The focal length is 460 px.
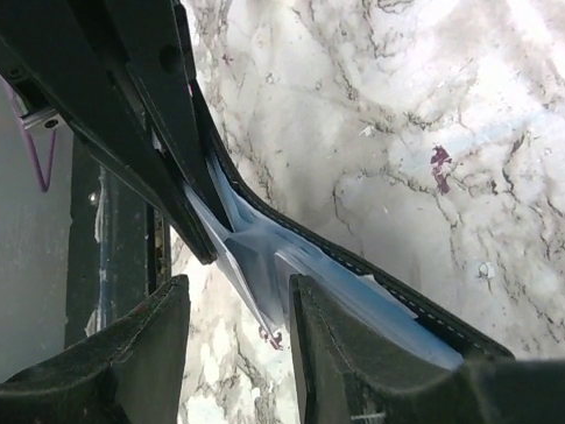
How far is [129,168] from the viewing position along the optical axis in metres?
0.158

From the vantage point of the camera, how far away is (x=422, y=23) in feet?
0.845

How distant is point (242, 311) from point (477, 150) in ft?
0.536

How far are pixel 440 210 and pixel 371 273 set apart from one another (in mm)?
102

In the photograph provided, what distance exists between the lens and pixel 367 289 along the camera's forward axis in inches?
5.39

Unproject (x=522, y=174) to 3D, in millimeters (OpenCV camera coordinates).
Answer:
(106, -17, 206)

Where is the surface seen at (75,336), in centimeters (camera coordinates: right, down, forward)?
(-18.9, 11.3, 40.1)

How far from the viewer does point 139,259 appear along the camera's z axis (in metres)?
0.374

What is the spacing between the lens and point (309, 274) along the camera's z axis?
0.146 meters

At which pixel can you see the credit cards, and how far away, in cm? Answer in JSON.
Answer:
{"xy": [258, 251], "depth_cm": 16.0}

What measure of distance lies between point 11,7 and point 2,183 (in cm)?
59.5

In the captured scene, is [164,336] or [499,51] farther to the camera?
[499,51]

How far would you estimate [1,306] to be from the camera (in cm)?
52.2

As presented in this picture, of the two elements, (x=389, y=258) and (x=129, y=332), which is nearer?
(x=129, y=332)

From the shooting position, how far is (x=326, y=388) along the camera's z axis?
0.263 ft

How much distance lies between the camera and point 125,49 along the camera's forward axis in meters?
0.141

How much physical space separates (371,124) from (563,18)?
98 millimetres

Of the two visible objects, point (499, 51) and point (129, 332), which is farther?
point (499, 51)
